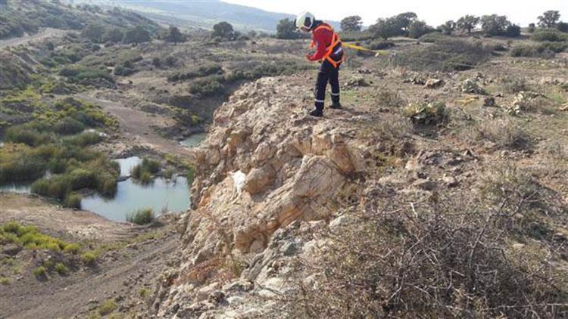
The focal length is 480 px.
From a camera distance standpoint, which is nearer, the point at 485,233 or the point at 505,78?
the point at 485,233

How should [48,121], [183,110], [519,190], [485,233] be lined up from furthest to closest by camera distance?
[183,110]
[48,121]
[519,190]
[485,233]

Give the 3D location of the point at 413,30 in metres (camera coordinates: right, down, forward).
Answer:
(9.60, -9.54, 35.34)

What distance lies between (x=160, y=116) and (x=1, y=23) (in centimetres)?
4303

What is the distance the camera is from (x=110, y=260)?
15.4 metres

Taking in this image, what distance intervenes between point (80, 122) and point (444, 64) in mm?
23930

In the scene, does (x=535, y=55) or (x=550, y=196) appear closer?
(x=550, y=196)

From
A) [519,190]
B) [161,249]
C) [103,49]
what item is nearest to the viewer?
[519,190]

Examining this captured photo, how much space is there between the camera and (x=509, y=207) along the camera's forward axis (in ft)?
14.9

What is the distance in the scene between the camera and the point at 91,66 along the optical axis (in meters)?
49.7

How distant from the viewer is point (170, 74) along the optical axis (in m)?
43.9

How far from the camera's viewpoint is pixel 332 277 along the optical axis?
10.9 ft

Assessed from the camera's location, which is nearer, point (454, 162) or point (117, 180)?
point (454, 162)

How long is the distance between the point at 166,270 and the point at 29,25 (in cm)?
7431

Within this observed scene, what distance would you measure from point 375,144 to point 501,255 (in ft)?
11.2

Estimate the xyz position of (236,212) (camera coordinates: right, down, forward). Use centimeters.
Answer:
(-77, 86, 777)

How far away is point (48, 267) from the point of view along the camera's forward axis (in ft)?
46.8

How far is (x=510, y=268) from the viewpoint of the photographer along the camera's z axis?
3.24 meters

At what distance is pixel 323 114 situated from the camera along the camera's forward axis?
8125 millimetres

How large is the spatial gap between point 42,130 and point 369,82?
23.3m

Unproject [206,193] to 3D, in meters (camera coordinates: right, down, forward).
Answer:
(-1.61, 0.70, 9.92)

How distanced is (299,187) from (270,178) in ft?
4.09

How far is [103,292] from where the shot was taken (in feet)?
42.5
